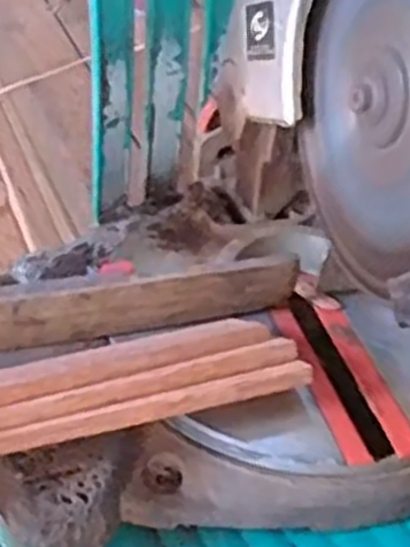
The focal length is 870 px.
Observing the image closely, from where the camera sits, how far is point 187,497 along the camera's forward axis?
1.424 ft

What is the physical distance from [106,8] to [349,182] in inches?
8.18

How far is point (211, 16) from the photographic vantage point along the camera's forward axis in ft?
1.961

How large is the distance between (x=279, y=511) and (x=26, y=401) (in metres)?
0.142

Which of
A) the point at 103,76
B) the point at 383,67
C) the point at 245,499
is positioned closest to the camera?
the point at 383,67

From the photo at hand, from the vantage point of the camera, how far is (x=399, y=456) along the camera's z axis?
445mm

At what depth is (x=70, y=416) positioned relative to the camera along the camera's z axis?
1.321 feet

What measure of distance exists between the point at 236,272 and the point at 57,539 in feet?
0.575

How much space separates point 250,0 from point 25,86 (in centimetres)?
112.6

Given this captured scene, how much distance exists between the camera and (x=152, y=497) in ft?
1.431

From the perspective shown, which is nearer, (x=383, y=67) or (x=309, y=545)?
(x=383, y=67)

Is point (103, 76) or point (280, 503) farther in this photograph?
point (103, 76)

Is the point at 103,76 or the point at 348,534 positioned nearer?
the point at 348,534

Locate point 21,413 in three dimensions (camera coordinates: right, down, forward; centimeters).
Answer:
(-8.6, 6.5, 39.8)

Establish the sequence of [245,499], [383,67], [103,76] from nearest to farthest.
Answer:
[383,67], [245,499], [103,76]

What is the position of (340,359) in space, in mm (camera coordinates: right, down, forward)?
(77, 49, 500)

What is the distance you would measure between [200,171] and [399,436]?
23.8cm

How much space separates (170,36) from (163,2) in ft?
0.078

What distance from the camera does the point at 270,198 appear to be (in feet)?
1.850

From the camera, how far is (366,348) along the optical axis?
0.502 m

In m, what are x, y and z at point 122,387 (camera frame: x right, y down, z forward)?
(-0.040, 0.055, 0.415)

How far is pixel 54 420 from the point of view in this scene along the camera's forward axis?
40.0 cm

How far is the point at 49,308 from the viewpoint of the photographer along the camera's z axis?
0.460 meters
